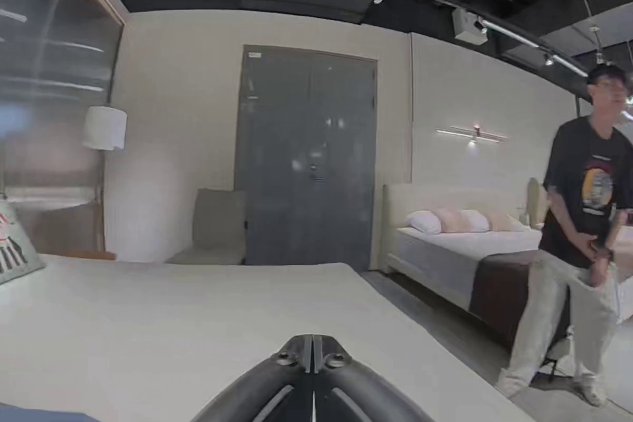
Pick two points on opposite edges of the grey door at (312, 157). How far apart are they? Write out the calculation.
Actual span ≈ 145.3 cm
Endpoints: (235, 153), (376, 161)
Span in the image = sqrt((376 - 235)^2 + (161 - 153)^2) = 141 px
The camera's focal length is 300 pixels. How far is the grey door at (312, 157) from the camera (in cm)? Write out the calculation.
Distance = focal length * actual span / span in the image = 300 * 145.3 / 141 = 309.1 cm
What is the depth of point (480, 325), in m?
1.66
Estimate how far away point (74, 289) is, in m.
0.80
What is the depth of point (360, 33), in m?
2.97
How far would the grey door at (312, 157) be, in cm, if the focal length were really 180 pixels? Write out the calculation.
Distance = focal length * actual span / span in the image = 180 * 145.3 / 141 = 185.5 cm
